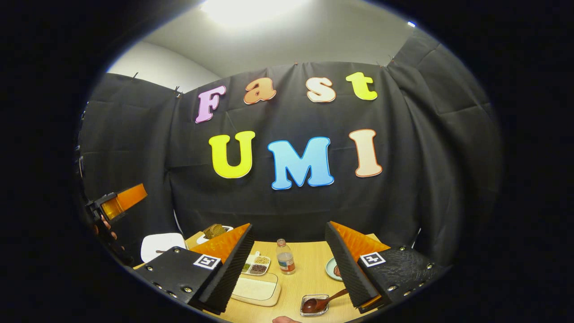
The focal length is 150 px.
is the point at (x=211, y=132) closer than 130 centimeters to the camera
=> Yes.
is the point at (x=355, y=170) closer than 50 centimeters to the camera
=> No.
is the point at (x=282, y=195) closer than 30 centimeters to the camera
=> No.
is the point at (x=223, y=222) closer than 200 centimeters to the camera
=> Yes.
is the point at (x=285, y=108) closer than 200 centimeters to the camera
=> Yes.
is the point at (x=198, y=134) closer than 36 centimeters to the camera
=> No.
